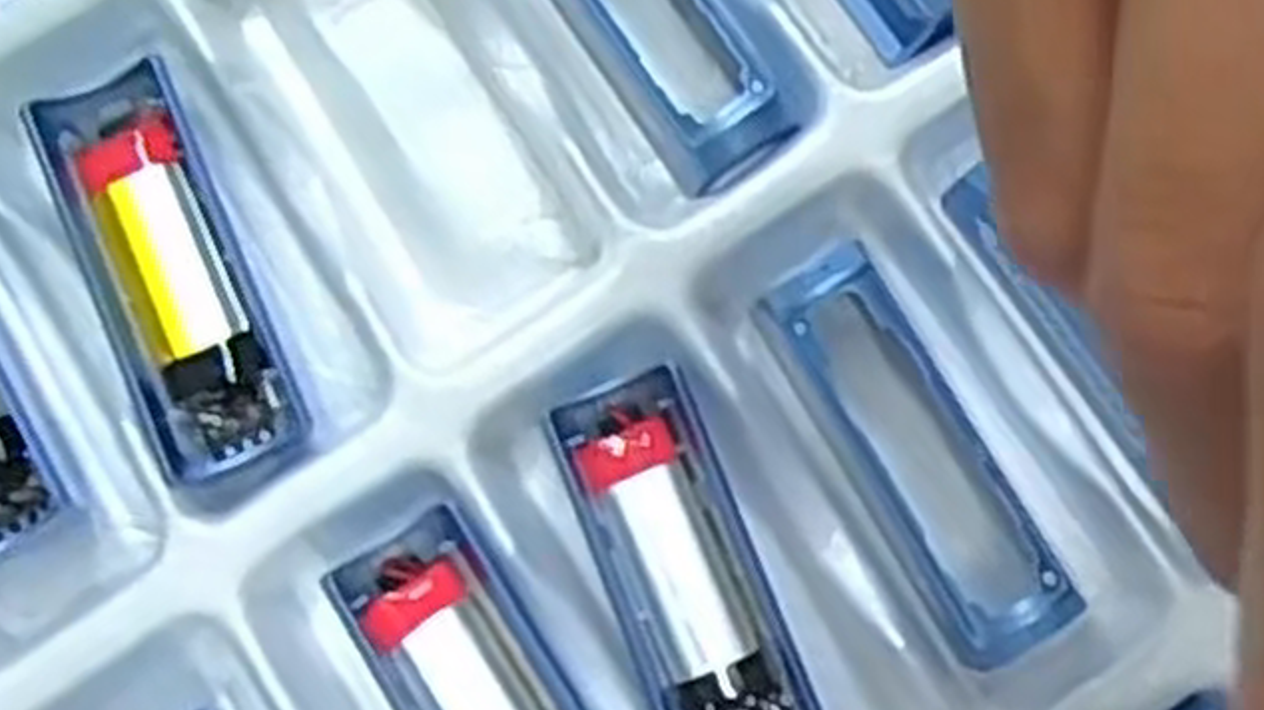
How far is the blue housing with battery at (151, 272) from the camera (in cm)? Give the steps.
Endpoints: (91, 90), (252, 476)
True span ~ 8.1 cm
Apparent span = sqrt((252 - 91)**2 + (476 - 90)**2) = 418 px
Focal length ~ 1530 px
Depth = focal length * true span / apparent span = 1530 * 8.1 / 418 = 29.6 cm
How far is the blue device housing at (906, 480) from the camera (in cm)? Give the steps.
Endpoints: (799, 274), (1032, 646)
True span ~ 8.3 cm
Apparent span = sqrt((1032 - 799)**2 + (646 - 274)**2) = 439 px
Depth = focal length * true span / apparent span = 1530 * 8.3 / 439 = 28.9 cm
